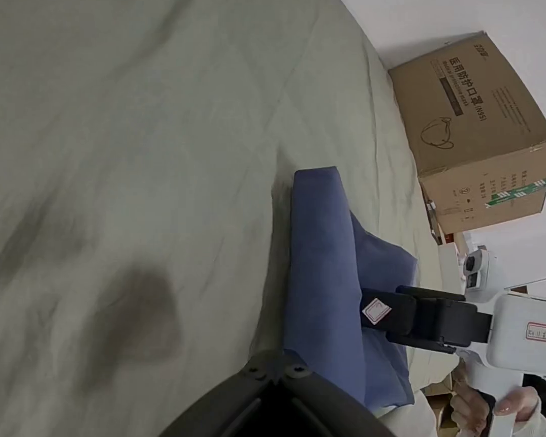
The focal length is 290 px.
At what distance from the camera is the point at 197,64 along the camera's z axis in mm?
188

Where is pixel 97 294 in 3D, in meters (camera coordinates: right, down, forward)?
(-0.074, 0.031, 0.105)

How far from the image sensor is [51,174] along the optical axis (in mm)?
100

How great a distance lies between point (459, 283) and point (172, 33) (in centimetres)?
96.4

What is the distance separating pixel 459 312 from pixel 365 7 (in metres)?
1.135

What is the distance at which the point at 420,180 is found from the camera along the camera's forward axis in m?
0.859

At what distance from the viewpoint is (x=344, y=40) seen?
0.589 meters

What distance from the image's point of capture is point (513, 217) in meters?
0.954

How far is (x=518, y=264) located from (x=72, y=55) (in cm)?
323.4

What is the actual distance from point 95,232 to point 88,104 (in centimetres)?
6.5

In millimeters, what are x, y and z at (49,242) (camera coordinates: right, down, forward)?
(-90, 8, 94)

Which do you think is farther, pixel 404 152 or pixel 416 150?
pixel 416 150

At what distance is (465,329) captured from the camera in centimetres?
18.8

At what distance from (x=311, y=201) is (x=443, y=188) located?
87.4 centimetres

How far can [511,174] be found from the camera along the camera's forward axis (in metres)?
0.739

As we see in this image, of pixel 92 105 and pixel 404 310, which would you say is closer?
pixel 92 105

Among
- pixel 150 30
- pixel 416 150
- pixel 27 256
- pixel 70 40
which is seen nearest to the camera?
pixel 27 256

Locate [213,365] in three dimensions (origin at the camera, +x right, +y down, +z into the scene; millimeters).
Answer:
(-32, 78, 140)

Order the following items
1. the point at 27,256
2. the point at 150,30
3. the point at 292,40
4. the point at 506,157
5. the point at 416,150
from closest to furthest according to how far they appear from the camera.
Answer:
the point at 27,256
the point at 150,30
the point at 292,40
the point at 506,157
the point at 416,150

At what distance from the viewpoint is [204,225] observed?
0.160m

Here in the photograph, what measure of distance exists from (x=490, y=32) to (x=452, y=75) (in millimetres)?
335

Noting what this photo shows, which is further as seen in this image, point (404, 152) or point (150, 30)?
point (404, 152)

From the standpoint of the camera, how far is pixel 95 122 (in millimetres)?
120
